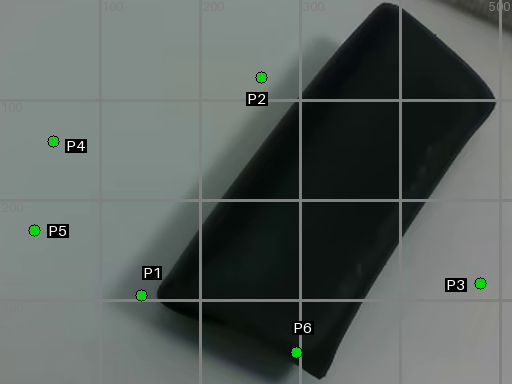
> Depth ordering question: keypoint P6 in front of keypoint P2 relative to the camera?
Yes
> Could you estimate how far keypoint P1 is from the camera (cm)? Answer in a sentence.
The distance from the camera to keypoint P1 is 39.2 centimetres.
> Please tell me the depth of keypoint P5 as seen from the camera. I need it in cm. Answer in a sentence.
The image puts keypoint P5 at a depth of 40.1 centimetres.
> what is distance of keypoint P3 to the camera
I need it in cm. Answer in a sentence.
From the lens, keypoint P3 is about 41.2 centimetres away.
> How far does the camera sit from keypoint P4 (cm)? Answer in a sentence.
From the viewpoint of this photo, keypoint P4 is 42.7 centimetres away.
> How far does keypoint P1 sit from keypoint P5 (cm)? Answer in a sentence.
The segment joining keypoint P5 and keypoint P1 has a length of 5.5 centimetres.
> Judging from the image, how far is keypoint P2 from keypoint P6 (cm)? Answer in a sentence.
From keypoint P2 to keypoint P6 it is 15.1 centimetres.
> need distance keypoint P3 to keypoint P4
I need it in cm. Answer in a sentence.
The real-world distance between keypoint P3 and keypoint P4 is approximately 19.7 centimetres.
